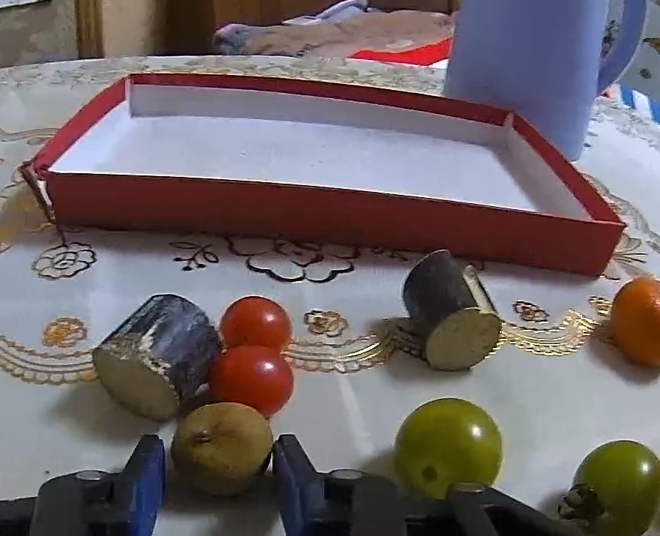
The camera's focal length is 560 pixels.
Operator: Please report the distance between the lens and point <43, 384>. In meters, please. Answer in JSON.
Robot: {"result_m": 0.181}
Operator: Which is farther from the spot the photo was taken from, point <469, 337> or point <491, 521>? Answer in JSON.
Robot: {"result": "point <469, 337>"}
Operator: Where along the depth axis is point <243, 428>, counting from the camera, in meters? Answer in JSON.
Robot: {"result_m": 0.154}
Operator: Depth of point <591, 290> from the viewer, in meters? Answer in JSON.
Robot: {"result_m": 0.298}
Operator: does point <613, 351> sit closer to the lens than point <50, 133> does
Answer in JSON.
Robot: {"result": true}
